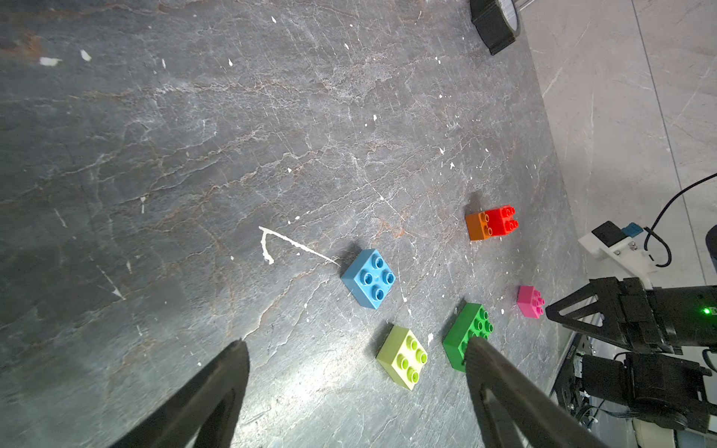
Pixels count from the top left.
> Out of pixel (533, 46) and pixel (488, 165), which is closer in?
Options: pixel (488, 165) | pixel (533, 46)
pixel (488, 165)
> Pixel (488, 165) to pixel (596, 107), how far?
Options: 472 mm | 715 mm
472 mm
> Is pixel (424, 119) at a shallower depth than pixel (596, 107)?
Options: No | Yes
Yes
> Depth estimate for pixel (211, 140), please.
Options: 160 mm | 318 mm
160 mm
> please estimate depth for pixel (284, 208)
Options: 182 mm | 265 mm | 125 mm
182 mm
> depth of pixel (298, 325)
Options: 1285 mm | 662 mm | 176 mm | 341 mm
176 mm
